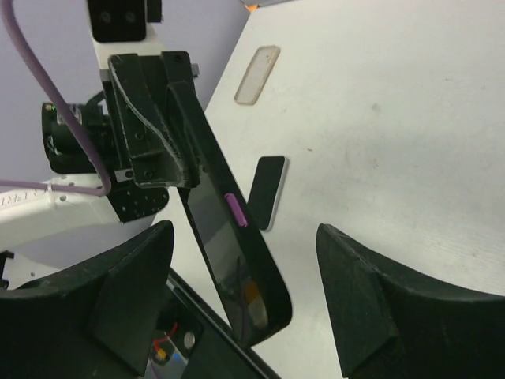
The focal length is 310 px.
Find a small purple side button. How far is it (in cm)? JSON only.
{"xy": [236, 210], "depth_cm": 13.5}
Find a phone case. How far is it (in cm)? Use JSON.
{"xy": [233, 254], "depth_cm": 13.8}
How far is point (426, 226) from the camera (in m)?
0.387
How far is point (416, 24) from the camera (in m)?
0.492
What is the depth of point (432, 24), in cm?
47.4
